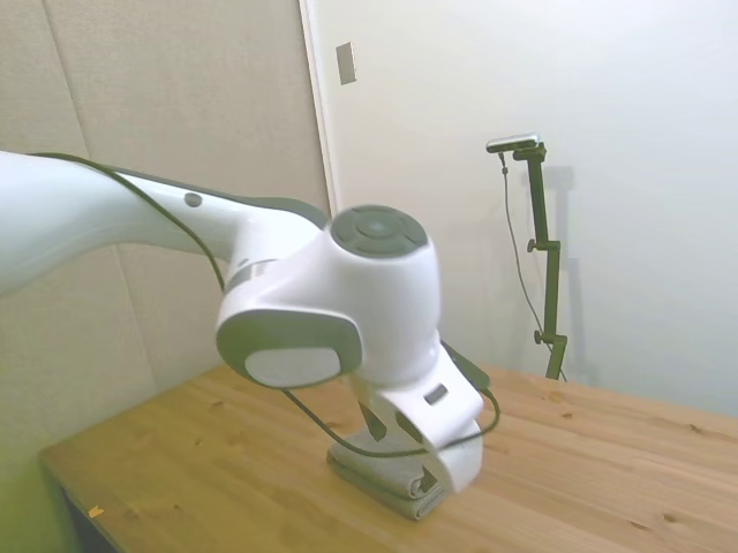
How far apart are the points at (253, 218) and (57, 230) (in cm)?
14.5
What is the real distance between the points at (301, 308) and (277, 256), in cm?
6.1
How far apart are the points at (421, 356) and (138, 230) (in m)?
0.256
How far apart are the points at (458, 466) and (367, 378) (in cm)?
10.7
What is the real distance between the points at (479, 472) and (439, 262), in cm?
21.7
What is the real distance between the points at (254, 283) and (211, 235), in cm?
8.9
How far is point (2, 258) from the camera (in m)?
0.277
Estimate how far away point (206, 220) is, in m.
0.388
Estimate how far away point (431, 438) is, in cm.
36.7
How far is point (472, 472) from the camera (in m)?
0.399
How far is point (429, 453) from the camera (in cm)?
42.2
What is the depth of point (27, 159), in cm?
31.0
